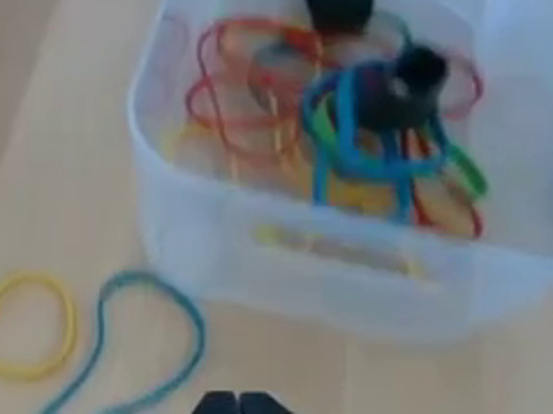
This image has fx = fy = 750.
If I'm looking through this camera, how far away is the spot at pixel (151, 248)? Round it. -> approximately 27 centimeters
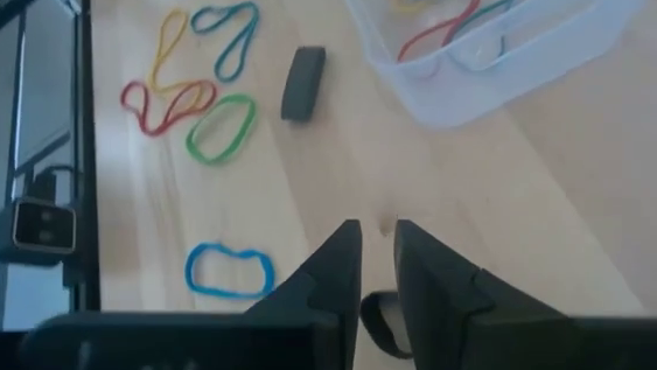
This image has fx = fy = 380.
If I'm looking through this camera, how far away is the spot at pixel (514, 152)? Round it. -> approximately 20 centimeters
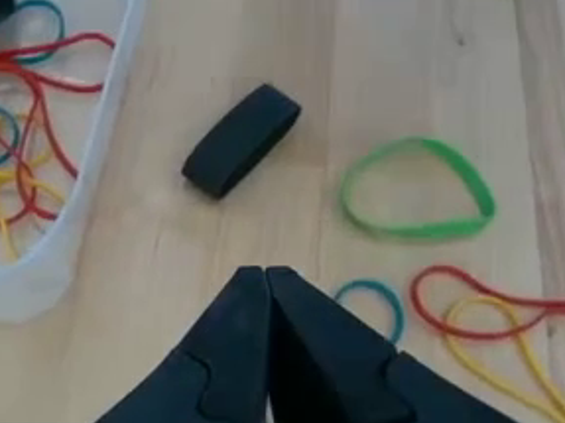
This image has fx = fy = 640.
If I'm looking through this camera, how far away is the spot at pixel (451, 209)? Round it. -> approximately 29 centimeters
